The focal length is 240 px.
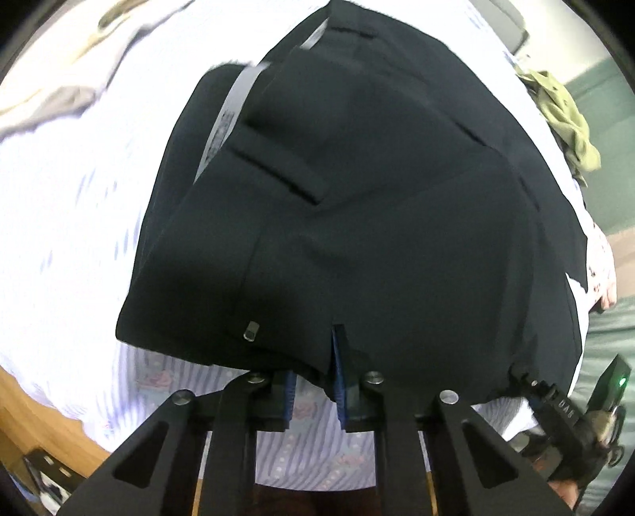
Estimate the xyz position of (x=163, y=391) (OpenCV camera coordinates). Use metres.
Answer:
(-0.090, 0.073, 0.112)

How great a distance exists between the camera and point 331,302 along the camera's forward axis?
0.374ft

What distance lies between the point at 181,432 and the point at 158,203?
100mm

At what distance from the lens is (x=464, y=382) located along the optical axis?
150 millimetres

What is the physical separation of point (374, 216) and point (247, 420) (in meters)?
0.108

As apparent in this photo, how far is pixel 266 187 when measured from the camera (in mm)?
97

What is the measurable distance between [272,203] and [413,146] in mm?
96

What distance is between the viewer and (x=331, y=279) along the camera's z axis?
115 mm

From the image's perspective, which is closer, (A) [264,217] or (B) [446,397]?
(B) [446,397]

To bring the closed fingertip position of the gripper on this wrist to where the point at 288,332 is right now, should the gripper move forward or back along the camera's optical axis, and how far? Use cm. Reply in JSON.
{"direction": "back", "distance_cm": 3.1}

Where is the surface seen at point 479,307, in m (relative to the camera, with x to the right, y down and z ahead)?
(0.122, 0.028, 0.150)

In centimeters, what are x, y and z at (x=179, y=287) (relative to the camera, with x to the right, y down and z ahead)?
(-5.0, 0.7, 8.1)

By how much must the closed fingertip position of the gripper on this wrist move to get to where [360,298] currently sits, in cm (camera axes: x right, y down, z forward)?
(2.3, -2.0, -0.8)

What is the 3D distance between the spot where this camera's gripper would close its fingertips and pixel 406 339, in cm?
5.6

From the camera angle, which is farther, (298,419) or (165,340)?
(298,419)

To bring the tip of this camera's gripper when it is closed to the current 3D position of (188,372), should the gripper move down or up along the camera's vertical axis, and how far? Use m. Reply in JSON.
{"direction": "down", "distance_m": 0.024}

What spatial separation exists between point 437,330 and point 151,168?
0.668ft

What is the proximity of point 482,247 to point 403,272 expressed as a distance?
79mm

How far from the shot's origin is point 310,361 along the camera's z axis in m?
0.102

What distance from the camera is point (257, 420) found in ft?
0.214

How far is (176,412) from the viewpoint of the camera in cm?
5.9

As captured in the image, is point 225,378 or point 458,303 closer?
point 225,378

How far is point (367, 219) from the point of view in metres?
0.122

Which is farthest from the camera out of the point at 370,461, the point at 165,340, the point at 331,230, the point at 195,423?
the point at 370,461

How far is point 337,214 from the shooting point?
0.116m

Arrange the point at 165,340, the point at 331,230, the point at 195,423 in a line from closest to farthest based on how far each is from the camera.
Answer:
the point at 195,423, the point at 165,340, the point at 331,230

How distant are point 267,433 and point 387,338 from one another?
0.311 ft
